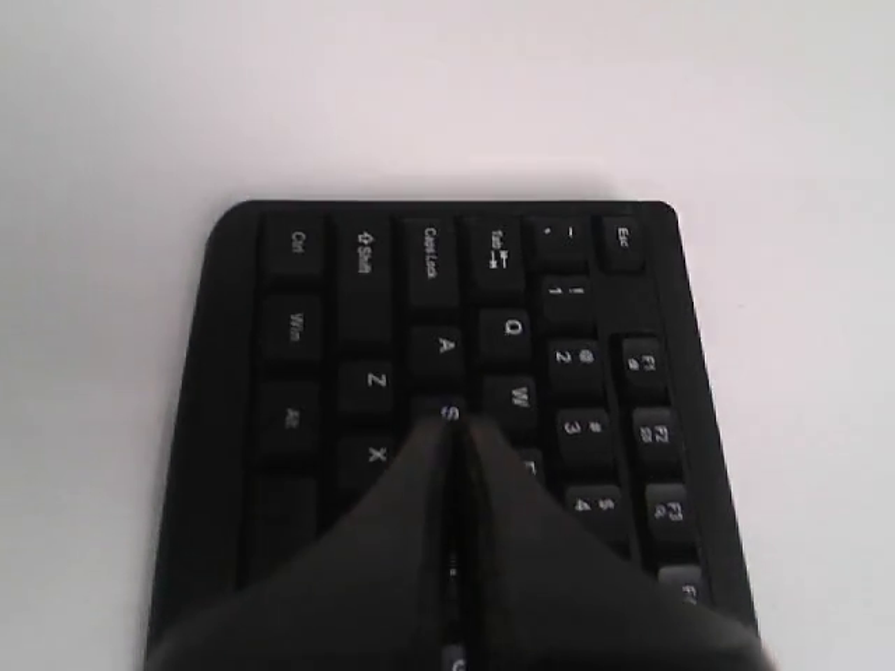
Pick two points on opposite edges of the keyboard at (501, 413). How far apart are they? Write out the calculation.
Real size ≈ 14.2 cm
Edges: (176, 424), (712, 406)
Apparent size = sqrt((712 - 176)^2 + (424 - 406)^2) = 536 px
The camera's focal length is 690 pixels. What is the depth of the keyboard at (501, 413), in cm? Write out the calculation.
Depth = focal length * real size / apparent size = 690 * 14.2 / 536 = 18.3 cm
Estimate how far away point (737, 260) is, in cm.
23.1
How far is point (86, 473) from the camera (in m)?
0.181
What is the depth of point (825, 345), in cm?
22.4
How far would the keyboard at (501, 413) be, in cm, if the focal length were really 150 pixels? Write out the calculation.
Depth = focal length * real size / apparent size = 150 * 14.2 / 536 = 4.0 cm
